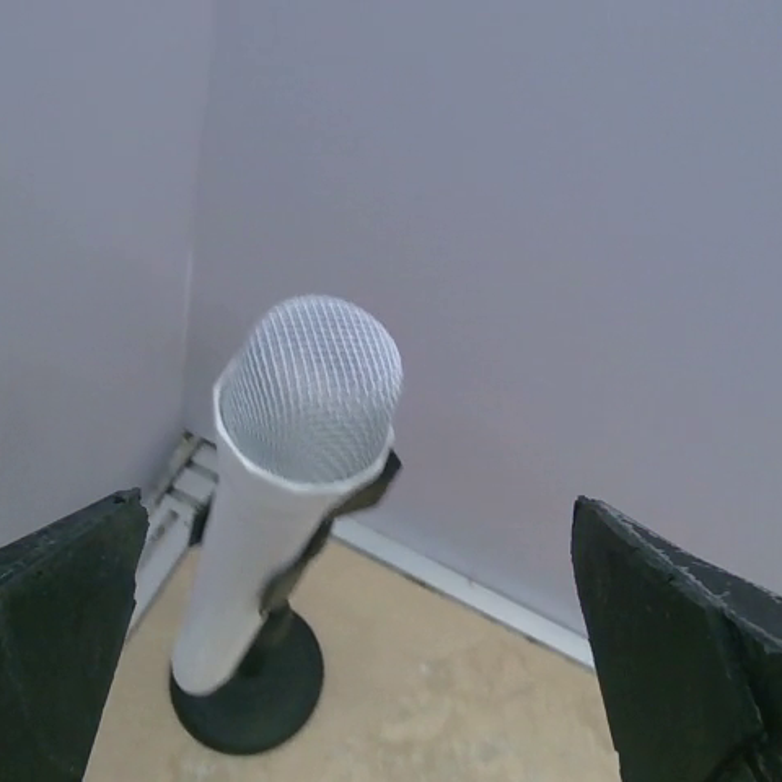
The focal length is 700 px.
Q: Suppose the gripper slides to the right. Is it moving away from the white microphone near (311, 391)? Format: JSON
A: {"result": true}
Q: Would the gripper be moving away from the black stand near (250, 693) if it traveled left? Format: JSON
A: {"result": false}
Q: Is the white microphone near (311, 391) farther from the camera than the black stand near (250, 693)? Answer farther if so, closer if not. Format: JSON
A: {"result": "closer"}
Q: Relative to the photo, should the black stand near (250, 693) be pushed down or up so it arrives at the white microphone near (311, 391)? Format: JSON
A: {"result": "up"}
